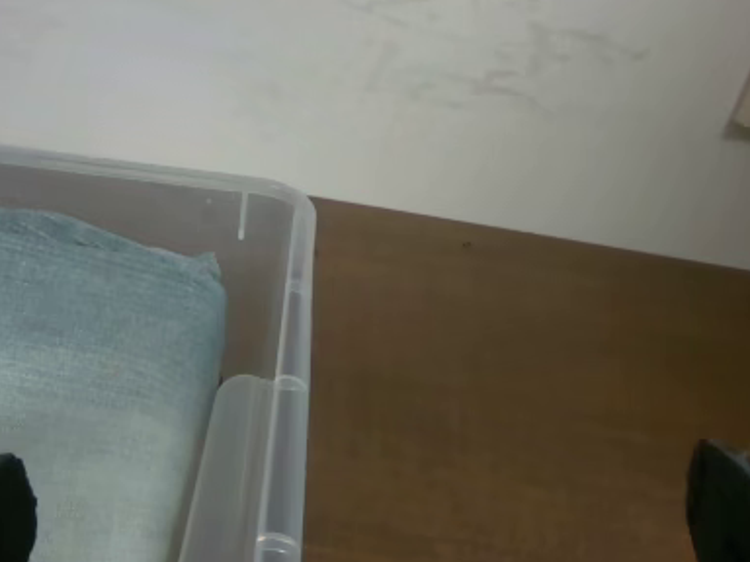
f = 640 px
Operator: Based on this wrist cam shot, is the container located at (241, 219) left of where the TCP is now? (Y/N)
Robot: Y
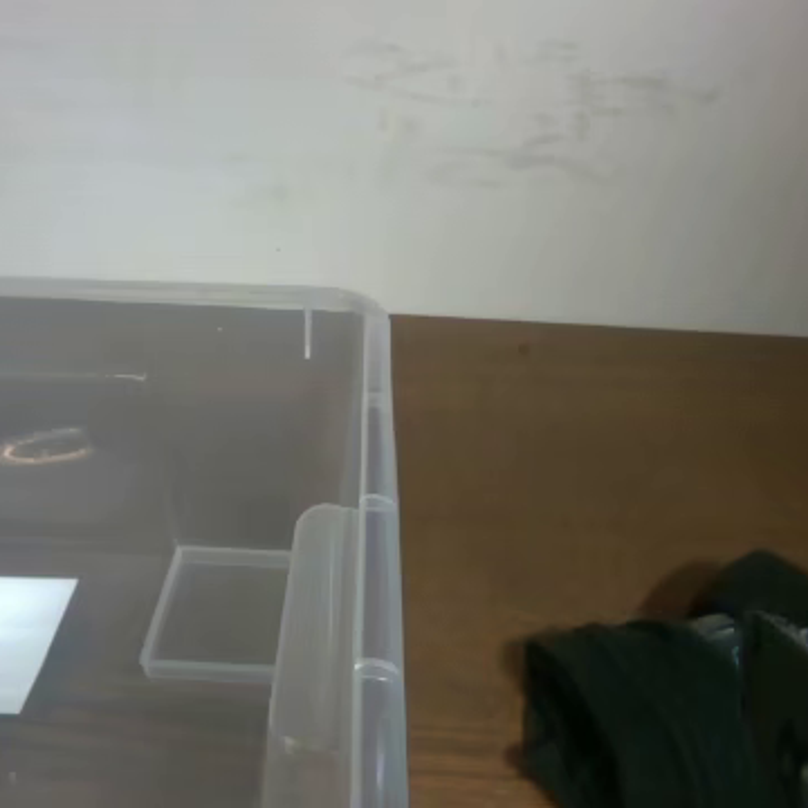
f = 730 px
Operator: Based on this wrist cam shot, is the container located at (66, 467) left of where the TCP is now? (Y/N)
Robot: Y
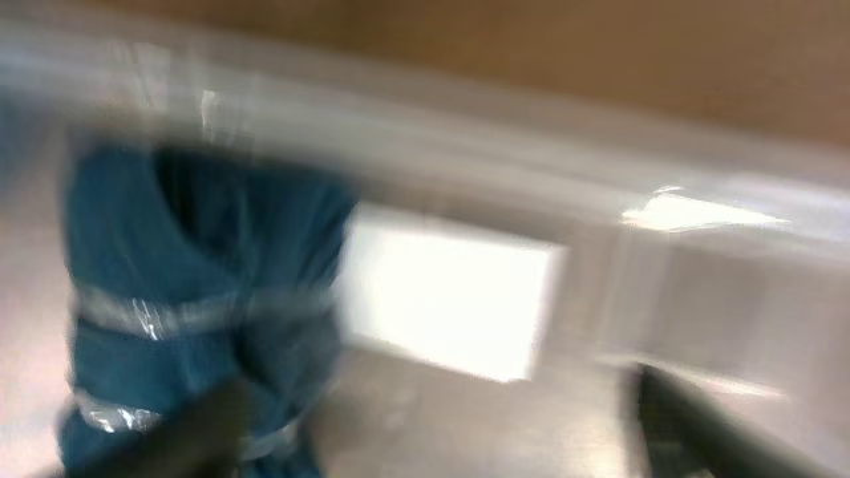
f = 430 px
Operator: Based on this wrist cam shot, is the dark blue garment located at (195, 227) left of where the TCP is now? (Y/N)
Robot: Y
